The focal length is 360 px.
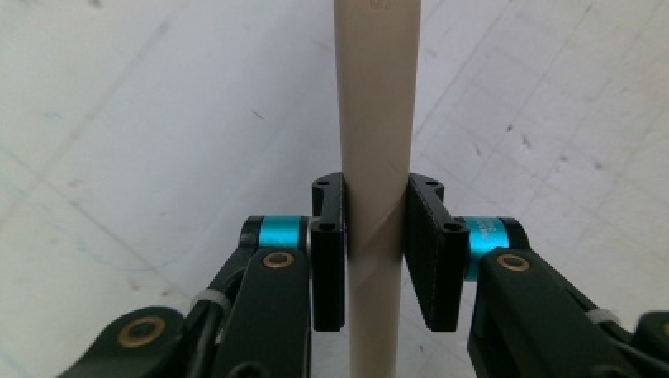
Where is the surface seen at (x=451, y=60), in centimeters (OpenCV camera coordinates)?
(5.2, -5.7, 15.6)

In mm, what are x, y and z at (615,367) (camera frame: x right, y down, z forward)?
(36, 23, 46)

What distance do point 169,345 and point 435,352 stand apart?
0.112 m

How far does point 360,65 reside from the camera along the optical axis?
0.249ft

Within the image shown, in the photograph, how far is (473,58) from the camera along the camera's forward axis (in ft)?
0.510

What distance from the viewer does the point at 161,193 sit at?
0.154m

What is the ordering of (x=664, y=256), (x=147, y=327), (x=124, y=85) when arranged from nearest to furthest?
(x=147, y=327)
(x=664, y=256)
(x=124, y=85)

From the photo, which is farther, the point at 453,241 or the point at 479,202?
the point at 479,202

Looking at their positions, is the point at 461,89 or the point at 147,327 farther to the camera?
the point at 461,89

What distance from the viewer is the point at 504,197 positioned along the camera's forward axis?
145 mm

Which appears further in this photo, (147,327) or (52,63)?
(52,63)

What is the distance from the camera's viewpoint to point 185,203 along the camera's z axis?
0.501 ft

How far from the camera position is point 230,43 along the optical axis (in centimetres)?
16.4

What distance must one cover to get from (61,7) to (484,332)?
222 millimetres

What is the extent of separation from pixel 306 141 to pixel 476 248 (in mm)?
95

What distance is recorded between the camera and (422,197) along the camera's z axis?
0.285 ft

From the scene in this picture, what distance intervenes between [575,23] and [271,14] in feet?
0.447

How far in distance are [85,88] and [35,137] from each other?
0.031 metres

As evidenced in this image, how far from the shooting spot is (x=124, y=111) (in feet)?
0.529

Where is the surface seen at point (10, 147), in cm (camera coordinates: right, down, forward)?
(-14.5, -1.9, 16.2)

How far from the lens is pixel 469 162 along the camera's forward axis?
0.148 meters

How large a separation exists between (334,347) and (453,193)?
0.249 feet

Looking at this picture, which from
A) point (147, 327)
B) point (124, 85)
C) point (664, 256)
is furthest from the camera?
point (124, 85)
